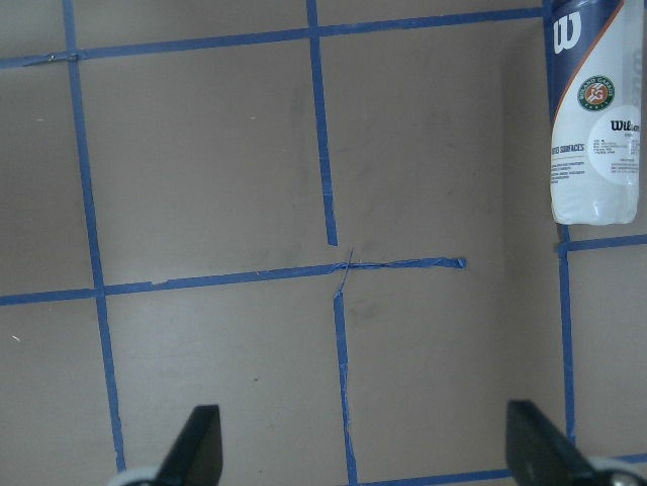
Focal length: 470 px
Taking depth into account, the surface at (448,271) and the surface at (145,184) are 0.32 m apart.
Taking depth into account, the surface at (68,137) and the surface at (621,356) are 0.62 m apart.
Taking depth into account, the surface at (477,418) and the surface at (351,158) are 0.31 m apart.
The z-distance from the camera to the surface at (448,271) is 0.49 m.
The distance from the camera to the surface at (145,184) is 0.48 m.
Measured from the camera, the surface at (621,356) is 0.50 m away.
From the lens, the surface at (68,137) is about 0.47 m away.
